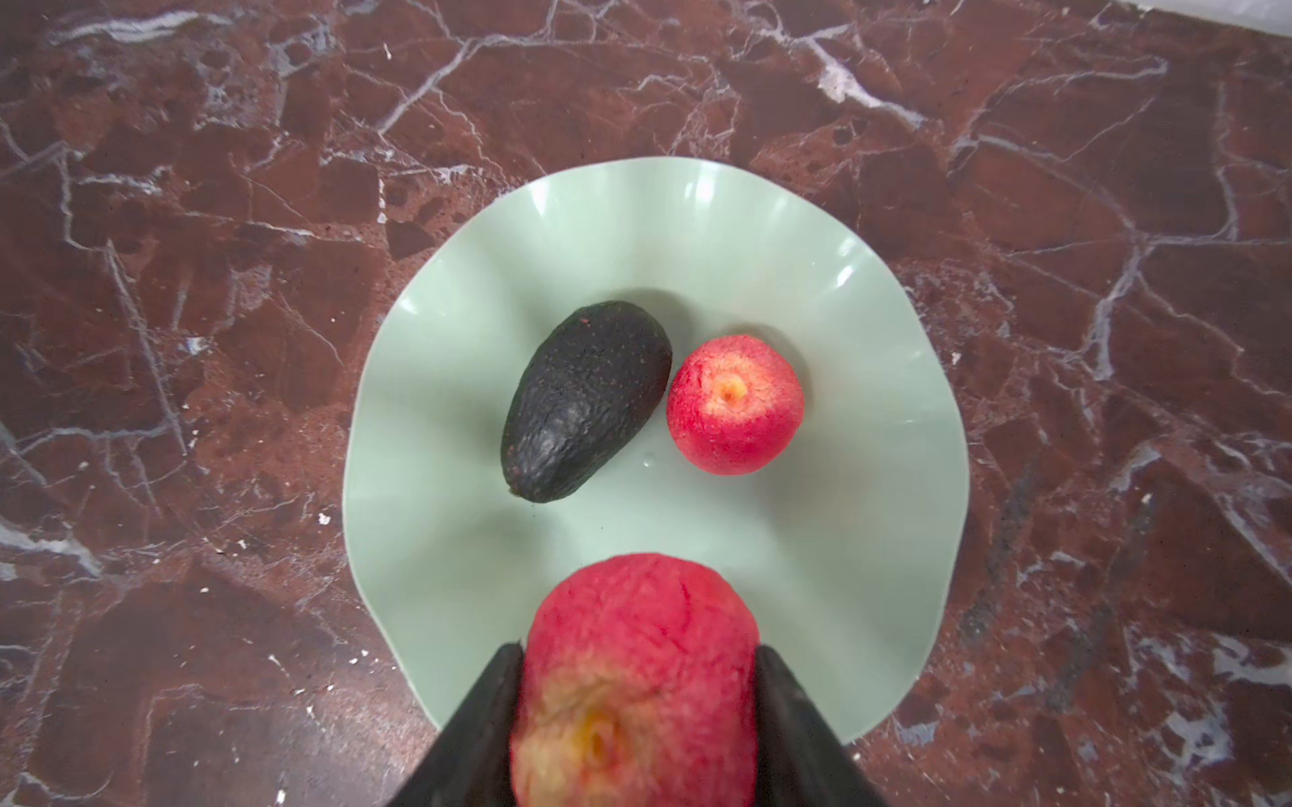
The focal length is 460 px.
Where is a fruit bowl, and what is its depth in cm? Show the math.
Position in the image: (832, 533)
Edges: (352, 431), (966, 457)
Apparent size = √((966 − 352)² + (457 − 431)²) = 615 px
Real size ≈ 22.8 cm
Depth = focal length × real size ÷ apparent size = 460 × 22.8 ÷ 615 = 17.1 cm
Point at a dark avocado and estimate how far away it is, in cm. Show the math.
Position in the image: (594, 379)
Edges: (506, 479), (653, 318)
Apparent size = √((653 − 506)² + (479 − 318)²) = 218 px
Real size ≈ 8.9 cm
Depth = focal length × real size ÷ apparent size = 460 × 8.9 ÷ 218 = 18.8 cm
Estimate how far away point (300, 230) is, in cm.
26.6
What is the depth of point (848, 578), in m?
0.18
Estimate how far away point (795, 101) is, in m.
0.27
